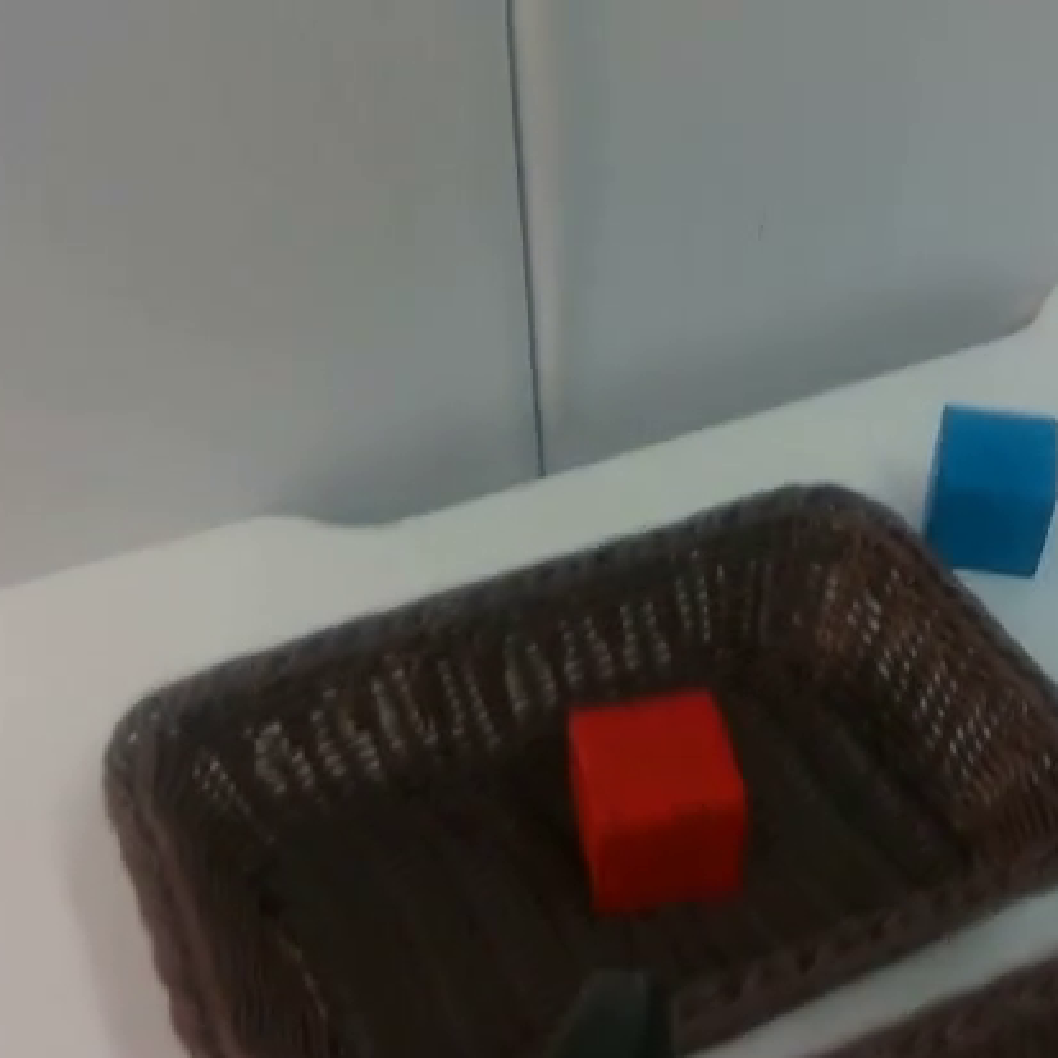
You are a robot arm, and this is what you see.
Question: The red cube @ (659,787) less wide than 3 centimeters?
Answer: Nope.

